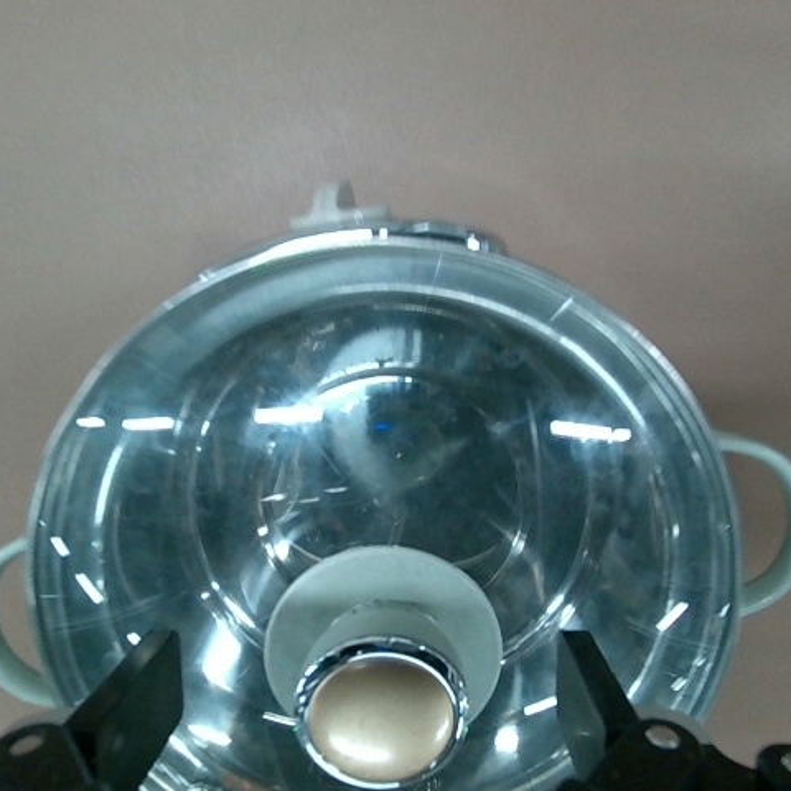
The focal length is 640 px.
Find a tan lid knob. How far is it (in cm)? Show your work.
Location: (381, 714)
Opposite edges: (323, 757), (442, 677)
Size in pixels = √((442 - 323)² + (757 - 677)²) = 143 px
True size ≈ 3.6 cm
Depth = focal length × true size / size in pixels = 640 × 3.6 / 143 = 16.1 cm
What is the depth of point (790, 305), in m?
0.333
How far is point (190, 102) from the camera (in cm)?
30.8
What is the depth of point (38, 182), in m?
0.315
